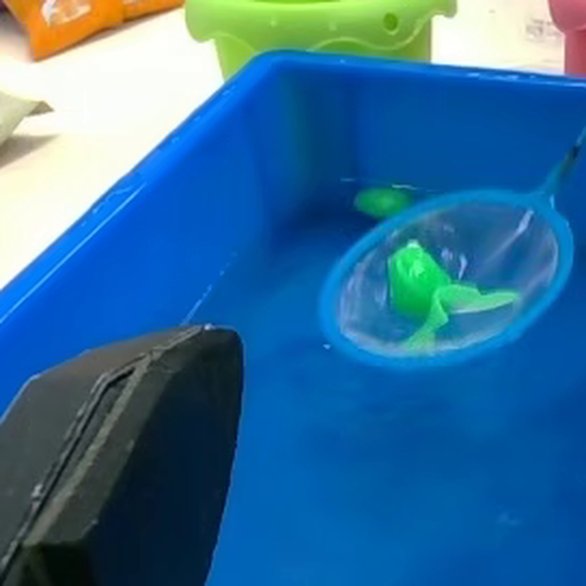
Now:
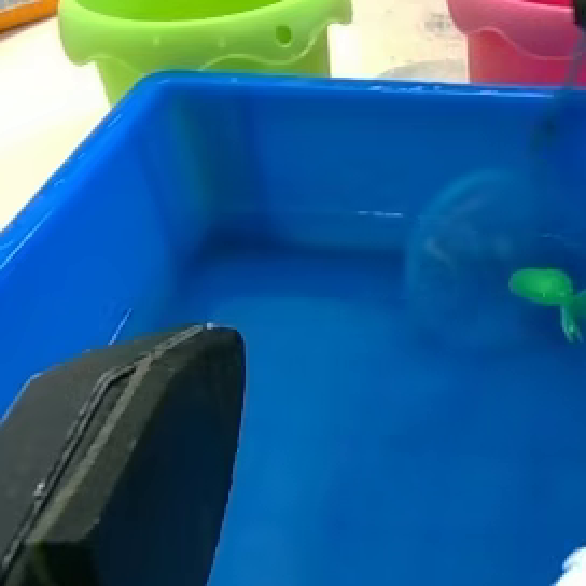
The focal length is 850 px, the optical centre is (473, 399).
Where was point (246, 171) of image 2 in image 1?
[345, 149]
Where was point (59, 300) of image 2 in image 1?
[163, 250]
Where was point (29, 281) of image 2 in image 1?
[138, 227]
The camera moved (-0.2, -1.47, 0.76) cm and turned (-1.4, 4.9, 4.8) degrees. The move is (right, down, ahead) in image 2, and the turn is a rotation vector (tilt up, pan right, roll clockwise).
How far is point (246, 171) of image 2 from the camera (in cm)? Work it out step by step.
In image 1: (345, 149)
Lens distortion: small
Corrected for the turn = (345, 149) rotated by (1.4, -4.9, -4.8) degrees = (246, 137)
Disparity in y = 137 - 171 = -34 px
Pixels from centre = 137 - 399 = -262 px
Depth = (focal length * move down - pixels from centre * move ahead) / disparity = (850 * (-1.47) - (-262) * 0.76) / (-34) = (-1249.5 - (-199.12)) / (-34) = -1050.38 / (-34) = 30.9 cm
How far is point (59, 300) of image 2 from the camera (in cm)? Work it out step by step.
In image 1: (163, 250)
Lens distortion: small
Corrected for the turn = (163, 250) rotated by (1.4, -4.9, -4.8) degrees = (63, 253)
Disparity in y = 253 - 300 = -47 px
Pixels from centre = 253 - 399 = -146 px
Depth = (focal length * move down - pixels from centre * move ahead) / disparity = (850 * (-1.47) - (-146) * 0.76) / (-47) = (-1249.5 - (-110.96)) / (-47) = -1138.54 / (-47) = 24.2 cm
